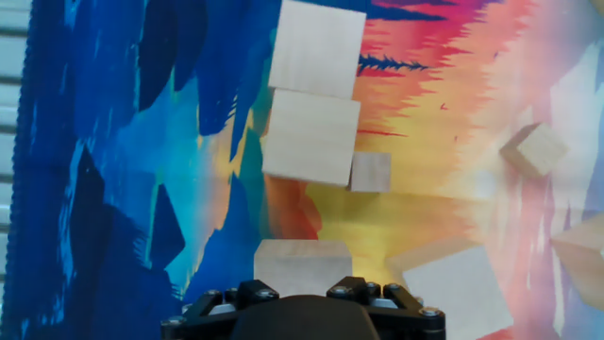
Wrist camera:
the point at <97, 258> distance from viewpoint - 34.8 cm
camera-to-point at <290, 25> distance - 29.7 cm
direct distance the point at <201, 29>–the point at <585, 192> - 34.5 cm
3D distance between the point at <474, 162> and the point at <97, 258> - 31.8 cm
